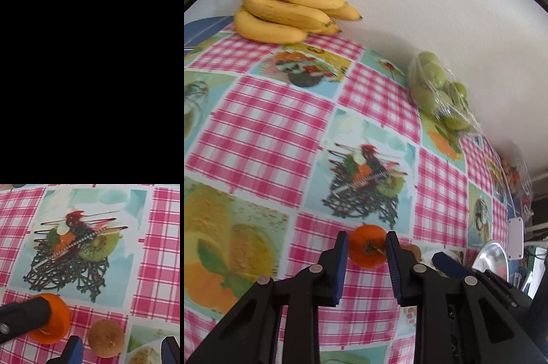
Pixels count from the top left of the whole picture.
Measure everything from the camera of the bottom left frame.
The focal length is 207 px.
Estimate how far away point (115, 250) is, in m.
0.17
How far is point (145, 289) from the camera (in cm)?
15.6
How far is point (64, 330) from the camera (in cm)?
13.8
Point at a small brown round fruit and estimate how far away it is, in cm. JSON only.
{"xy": [106, 338], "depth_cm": 13.1}
